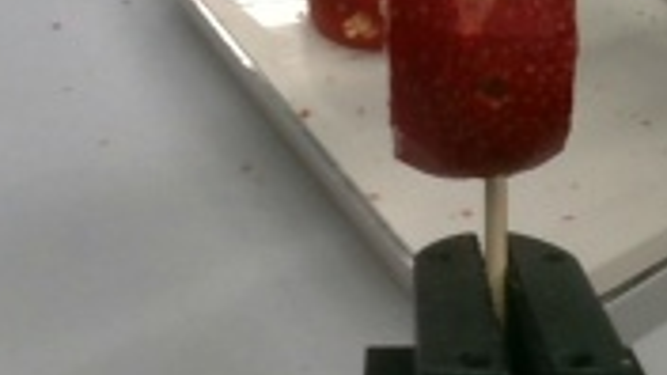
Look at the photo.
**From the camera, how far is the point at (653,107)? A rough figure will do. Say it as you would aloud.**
Two hundred fourteen millimetres

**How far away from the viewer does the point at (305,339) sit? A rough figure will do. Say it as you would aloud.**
One hundred fifty-six millimetres

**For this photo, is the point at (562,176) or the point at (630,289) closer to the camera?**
The point at (630,289)

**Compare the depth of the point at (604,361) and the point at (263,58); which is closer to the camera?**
The point at (604,361)

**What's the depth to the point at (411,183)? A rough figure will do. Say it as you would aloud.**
One hundred eighty-three millimetres

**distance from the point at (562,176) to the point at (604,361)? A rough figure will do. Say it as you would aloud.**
One hundred twenty-three millimetres

